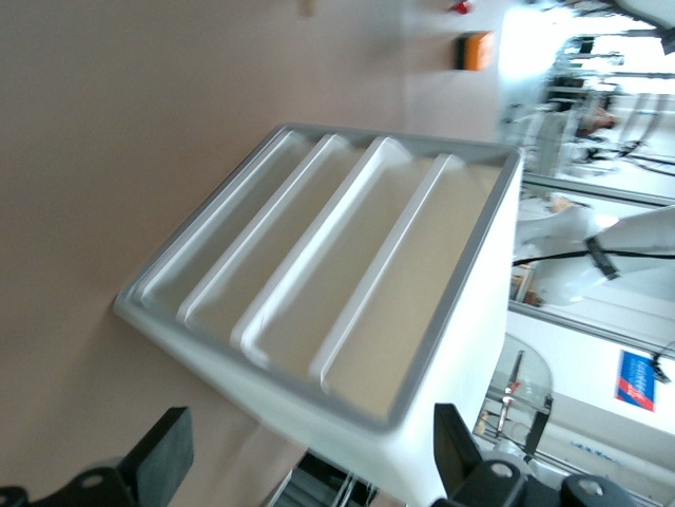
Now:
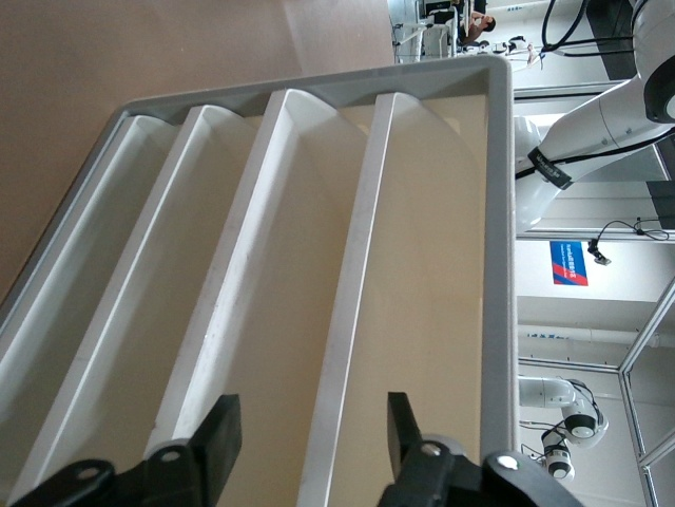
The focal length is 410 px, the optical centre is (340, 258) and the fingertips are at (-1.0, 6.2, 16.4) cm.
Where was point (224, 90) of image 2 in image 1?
[348, 128]
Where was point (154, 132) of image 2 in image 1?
[298, 143]
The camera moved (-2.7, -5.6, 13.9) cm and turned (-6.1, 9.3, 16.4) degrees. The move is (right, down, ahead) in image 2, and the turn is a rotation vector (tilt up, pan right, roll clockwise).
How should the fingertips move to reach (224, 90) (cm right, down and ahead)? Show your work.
In image 1: (348, 128)
Lens distortion: small, but the point shifts too little to triangulate reliably
Estimated depth ≈ 27.8 cm
Right of the camera ≈ -8.0 cm
Down from the camera ≈ -11.5 cm
Offset = (right, down, depth) - fingertips = (-8.0, -11.5, 27.8) - (-1.0, 6.2, 16.4) = (-7.0, -17.7, 11.4) cm
Between the fingers? no
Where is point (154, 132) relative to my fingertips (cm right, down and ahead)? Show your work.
In image 1: (298, 143)
Lens distortion: small
With the camera's turn undone = (298, 143) rotated by (6.1, -9.3, -16.4) degrees = (187, 117)
Parallax in x = 187 - 154 = 33 px
Pixels from centre = 187 - 340 = -153 px
Depth = (focal length × move right - pixels from centre × move ahead) / parallax = (410 × (-2.7) - (-153) × 13.9) / 33 = (-1107 - (-2126.7)) / 33 = 1019.7 / 33 = 30.9 cm
Right of the camera ≈ -14.2 cm
Down from the camera ≈ -9.5 cm
Offset = (right, down, depth) - fingertips = (-14.2, -9.5, 30.9) - (-1.0, 6.2, 16.4) = (-13.2, -15.7, 14.5) cm
Between the fingers? no
